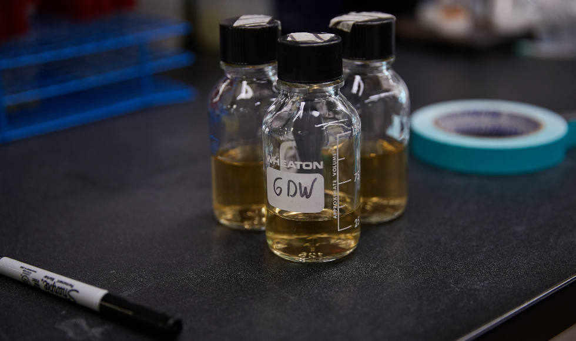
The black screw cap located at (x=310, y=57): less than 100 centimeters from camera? yes
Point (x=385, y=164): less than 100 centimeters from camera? yes
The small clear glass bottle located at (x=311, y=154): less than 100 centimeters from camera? yes
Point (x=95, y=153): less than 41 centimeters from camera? no
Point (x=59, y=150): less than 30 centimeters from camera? no
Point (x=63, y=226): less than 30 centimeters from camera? no
